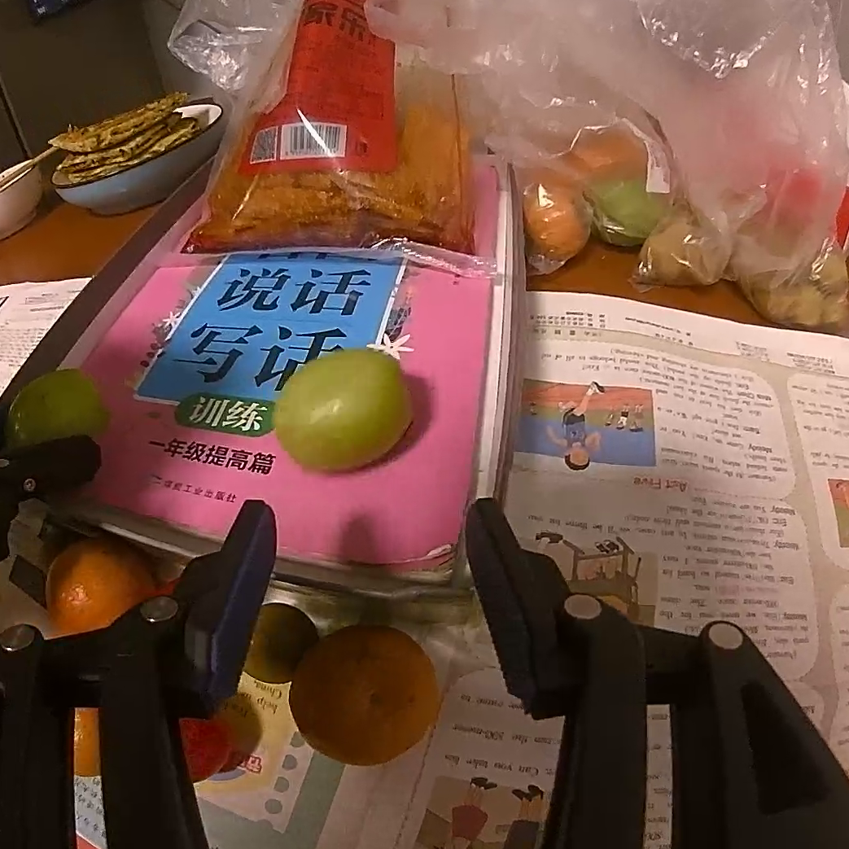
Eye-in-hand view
> Seen from the wrist camera, is moving the red tomato at column 206, row 740 toward the paler green fruit at column 346, row 405 a move to the right or to the left?
right
> Looking at this image, is the paler green fruit at column 346, row 405 too wide for a gripper whose fingers open to 1 inch? (yes/no)
yes
> Ignoring horizontal offset, is the red tomato at column 206, row 740 down or up from the paler green fruit at column 346, row 405 in the frame?
down
